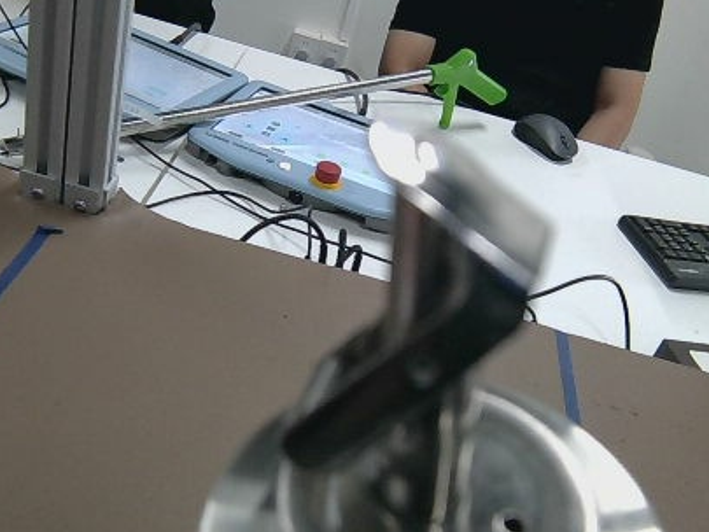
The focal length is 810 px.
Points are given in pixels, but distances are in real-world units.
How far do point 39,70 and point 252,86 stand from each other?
0.53 m

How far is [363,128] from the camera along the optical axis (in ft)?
3.46

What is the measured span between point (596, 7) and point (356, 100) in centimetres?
56.5

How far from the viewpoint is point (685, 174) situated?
130.7 centimetres

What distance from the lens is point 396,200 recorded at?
15.8 cm

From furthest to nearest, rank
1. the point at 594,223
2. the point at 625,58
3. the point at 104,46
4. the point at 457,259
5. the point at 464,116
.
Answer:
the point at 625,58, the point at 464,116, the point at 594,223, the point at 104,46, the point at 457,259

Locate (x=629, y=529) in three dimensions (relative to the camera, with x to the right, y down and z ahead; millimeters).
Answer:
(67, 64, 198)

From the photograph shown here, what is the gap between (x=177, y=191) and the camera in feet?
2.86

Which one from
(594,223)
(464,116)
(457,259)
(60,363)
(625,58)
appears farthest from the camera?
(625,58)

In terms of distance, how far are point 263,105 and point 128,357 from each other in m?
0.54

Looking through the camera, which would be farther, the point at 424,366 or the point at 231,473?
the point at 231,473

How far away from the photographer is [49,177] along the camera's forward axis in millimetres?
595

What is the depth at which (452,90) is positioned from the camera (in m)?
1.15

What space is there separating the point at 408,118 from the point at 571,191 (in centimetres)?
25.5

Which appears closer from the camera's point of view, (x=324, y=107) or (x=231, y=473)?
(x=231, y=473)

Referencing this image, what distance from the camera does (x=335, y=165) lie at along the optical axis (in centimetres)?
90.2

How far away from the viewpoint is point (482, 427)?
212mm

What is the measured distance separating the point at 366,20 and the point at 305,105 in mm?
1534

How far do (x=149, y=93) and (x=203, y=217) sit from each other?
0.761 feet

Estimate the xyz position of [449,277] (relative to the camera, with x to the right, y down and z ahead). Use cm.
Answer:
(1.8, 0.2, 15.7)

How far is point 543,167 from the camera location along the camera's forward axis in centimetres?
118.0

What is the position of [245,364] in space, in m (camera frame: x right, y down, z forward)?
(-0.071, 0.065, 0.529)

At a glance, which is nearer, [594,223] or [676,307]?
[676,307]
